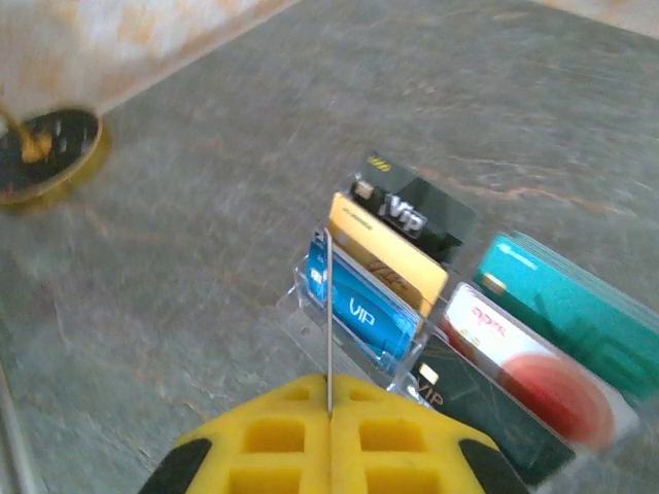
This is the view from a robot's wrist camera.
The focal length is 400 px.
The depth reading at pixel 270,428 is 2.8 in.
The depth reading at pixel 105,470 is 10.9 in.
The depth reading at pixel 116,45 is 22.3 in.
